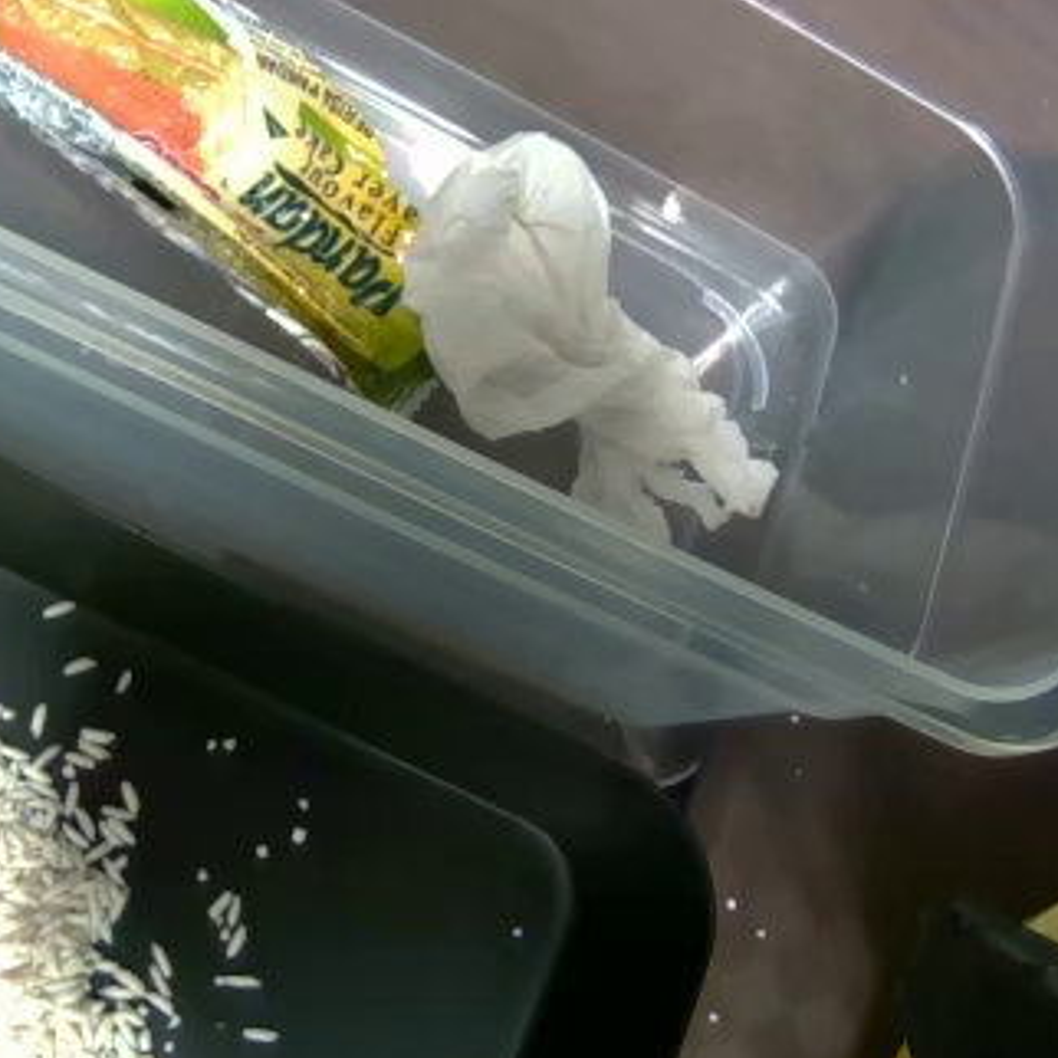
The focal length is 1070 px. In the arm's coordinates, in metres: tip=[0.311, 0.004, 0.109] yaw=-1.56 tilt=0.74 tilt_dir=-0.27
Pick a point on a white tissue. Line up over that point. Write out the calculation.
White tissue: at (573, 323)
Spot straight below the gripper: (237, 907)
Offset right in the image ≈ 0.050 m
Offset up in the image ≈ 0.104 m
Image right, in the arm's axes = (cos(yaw), sin(yaw)) = (cos(-1.56), sin(-1.56)) = (0.011, -1.000)
Image up, in the arm's axes = (-sin(yaw), cos(yaw)) = (1.000, 0.011)
Move = offset right × image right + offset up × image up = 0.050 × (0.011, -1.000) + 0.104 × (1.000, 0.011) = (0.105, -0.049) m
Goal = tip + move = (0.311, 0.004) + (0.105, -0.049) = (0.416, -0.045) m
Distance to move = √(0.105² + (-0.049)²) = 0.116 m
Already lined up (within 0.02 m)? 0.116 ≥ 0.02, so no
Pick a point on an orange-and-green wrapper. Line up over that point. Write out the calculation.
Orange-and-green wrapper: at (228, 142)
Spot straight below the gripper: (237, 907)
Offset right in the image ≈ -0.011 m
Offset up in the image ≈ 0.155 m
Image right, in the arm's axes = (cos(yaw), sin(yaw)) = (cos(-1.56), sin(-1.56)) = (0.011, -1.000)
Image up, in the arm's axes = (-sin(yaw), cos(yaw)) = (1.000, 0.011)
Move = offset right × image right + offset up × image up = -0.011 × (0.011, -1.000) + 0.155 × (1.000, 0.011) = (0.155, 0.013) m
Goal = tip + move = (0.311, 0.004) + (0.155, 0.013) = (0.466, 0.017) m
Distance to move = √(0.155² + 0.013²) = 0.156 m
Already lined up (within 0.02 m)? 0.156 ≥ 0.02, so no
